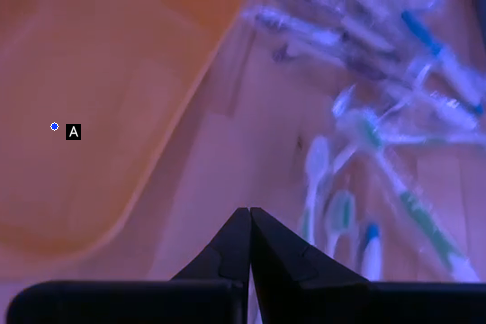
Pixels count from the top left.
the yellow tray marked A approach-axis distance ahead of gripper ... 0.08 m.
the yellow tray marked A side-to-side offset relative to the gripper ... Left 0.11 m.
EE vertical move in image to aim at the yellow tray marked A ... Up.
